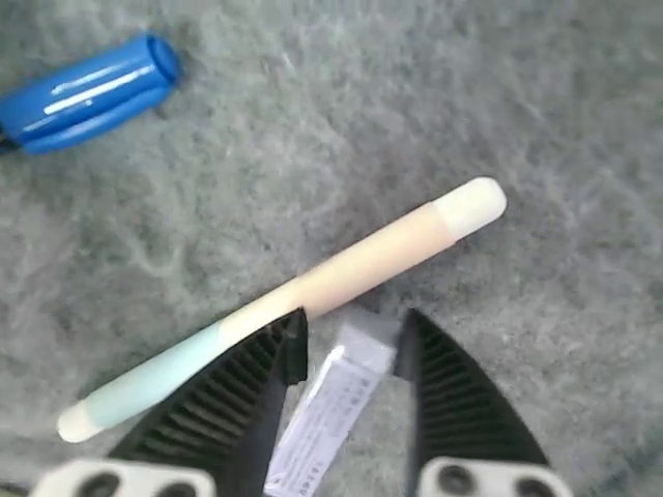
Q1. How far is the pastel pen @ (342,271) from me, looking through this camera?
A1. 4.7 inches.

Q2. Depth of point (350,297) from the viewer?
A2. 4.9 inches.

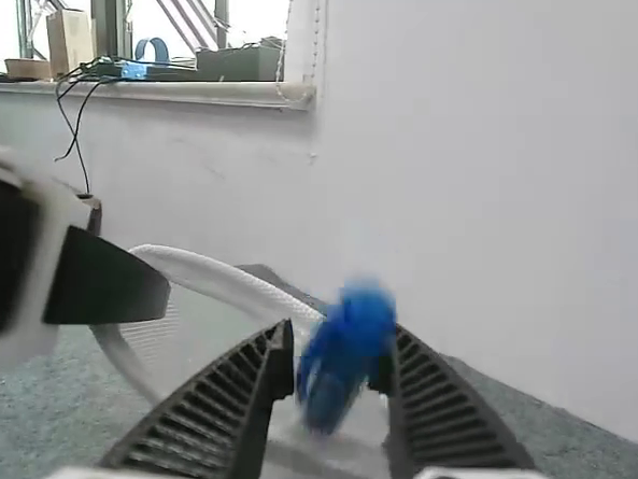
Q3. How far is point (551,157) from me, looking through this camera?
A3. 16.2 inches.

Q4. Depth of point (363,151) from the viewer?
A4. 22.0 inches.

